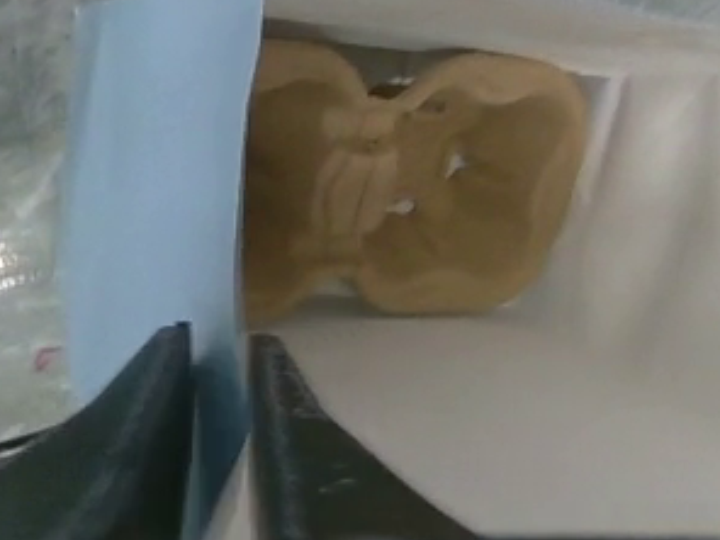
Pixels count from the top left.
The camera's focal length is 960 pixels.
depth of the spot at pixel (375,378)
1: 33 cm 2: 16 cm 3: 11 cm 4: 23 cm
1
In this image, is the spot at pixel (312,200) over 17 cm away from the camera?
1: Yes 2: No
1
What's the depth to the spot at pixel (492,86)?
1: 32 cm 2: 63 cm
1
At what distance from the camera does the spot at pixel (448,285) appear?
1: 37 cm 2: 18 cm 3: 9 cm
1
Estimate the distance that separates the spot at pixel (302,482) and the spot at pixel (375,378).
1: 24 cm 2: 46 cm 3: 13 cm
1
